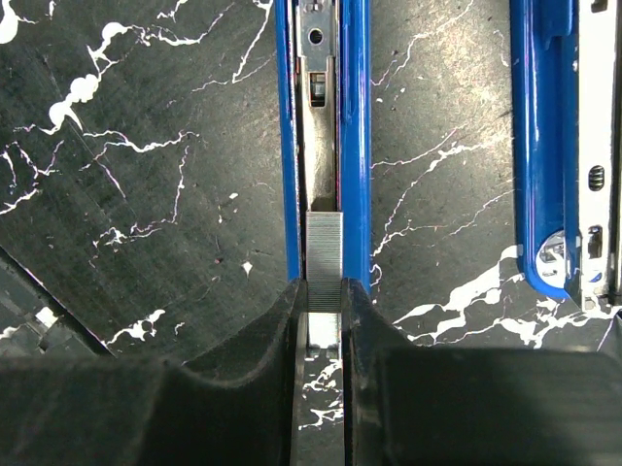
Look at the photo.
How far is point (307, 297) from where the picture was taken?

Approximately 136 mm.

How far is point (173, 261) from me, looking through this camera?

The depth is 202 mm.

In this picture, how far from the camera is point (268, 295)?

203 mm, roughly.

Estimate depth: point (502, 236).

Point (502, 236) sits about 173 mm away.

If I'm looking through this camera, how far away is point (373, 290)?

It's roughly 192 mm from the lens.

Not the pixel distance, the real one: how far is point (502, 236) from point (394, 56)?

It comes to 86 mm.

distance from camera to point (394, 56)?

About 151 mm from the camera.

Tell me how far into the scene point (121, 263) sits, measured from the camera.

The camera is 207 mm from point (121, 263).

